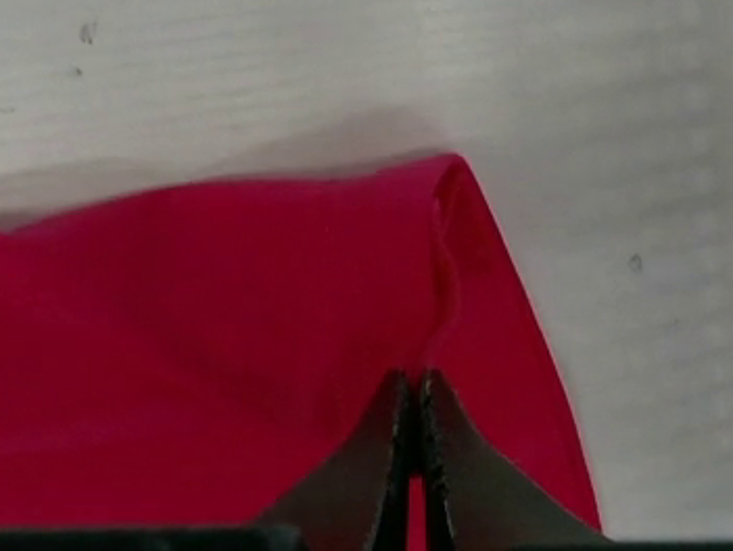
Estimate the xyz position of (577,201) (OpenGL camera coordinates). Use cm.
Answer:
(5.2, 1.8, -20.1)

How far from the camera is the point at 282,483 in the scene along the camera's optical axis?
0.227m

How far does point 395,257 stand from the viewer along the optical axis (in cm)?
20.1

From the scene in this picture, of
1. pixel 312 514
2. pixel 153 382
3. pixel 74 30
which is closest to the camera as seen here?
pixel 312 514

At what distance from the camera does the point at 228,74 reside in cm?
19.0

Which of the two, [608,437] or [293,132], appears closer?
[293,132]

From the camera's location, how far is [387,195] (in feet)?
0.638

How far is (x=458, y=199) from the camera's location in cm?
19.7

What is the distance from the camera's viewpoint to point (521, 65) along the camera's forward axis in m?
0.191

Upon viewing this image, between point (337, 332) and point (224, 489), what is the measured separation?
59 millimetres

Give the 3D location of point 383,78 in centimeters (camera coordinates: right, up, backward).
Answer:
(0.4, 4.6, -19.1)

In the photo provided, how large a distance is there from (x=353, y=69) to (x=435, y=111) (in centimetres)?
2.1

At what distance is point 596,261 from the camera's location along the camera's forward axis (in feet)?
0.672

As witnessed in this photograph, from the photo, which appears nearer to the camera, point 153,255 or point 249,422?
point 153,255

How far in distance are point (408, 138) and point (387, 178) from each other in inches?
0.42

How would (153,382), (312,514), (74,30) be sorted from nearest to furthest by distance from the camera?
(312,514) → (74,30) → (153,382)

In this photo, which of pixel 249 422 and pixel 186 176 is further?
pixel 249 422

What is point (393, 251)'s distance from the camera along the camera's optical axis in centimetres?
20.0

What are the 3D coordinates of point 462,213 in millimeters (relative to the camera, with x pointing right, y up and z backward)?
(23, 15, -198)

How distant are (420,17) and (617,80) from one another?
49mm

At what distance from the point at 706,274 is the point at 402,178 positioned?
0.274ft

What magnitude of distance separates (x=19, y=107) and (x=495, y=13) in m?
0.111

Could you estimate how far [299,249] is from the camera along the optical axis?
0.662 feet
